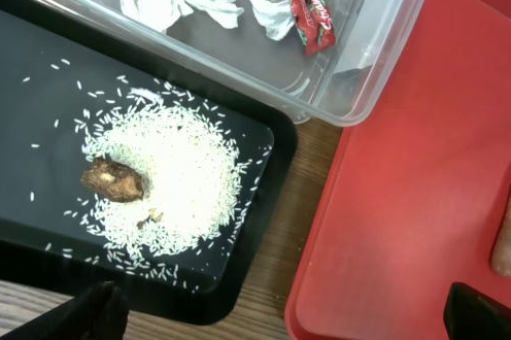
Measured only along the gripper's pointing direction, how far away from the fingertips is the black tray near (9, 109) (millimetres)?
The black tray near (9, 109): 175 mm.
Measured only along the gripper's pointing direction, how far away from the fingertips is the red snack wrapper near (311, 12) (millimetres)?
The red snack wrapper near (311, 12): 226 mm.
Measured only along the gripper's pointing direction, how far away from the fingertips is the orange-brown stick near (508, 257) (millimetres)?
The orange-brown stick near (508, 257): 226 mm.
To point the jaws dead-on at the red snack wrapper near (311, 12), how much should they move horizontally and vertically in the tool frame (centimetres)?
The alignment correction needed for the red snack wrapper near (311, 12) in the gripper's own frame is 2.1 cm to the right and 7.7 cm up.
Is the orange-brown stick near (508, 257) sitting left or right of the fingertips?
It's right for the orange-brown stick near (508, 257).
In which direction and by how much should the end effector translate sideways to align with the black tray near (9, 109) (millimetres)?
My estimate is 206 mm to the left.
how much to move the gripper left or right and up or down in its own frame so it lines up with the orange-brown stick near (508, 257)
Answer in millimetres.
Move the gripper 249 mm to the right and 166 mm down.
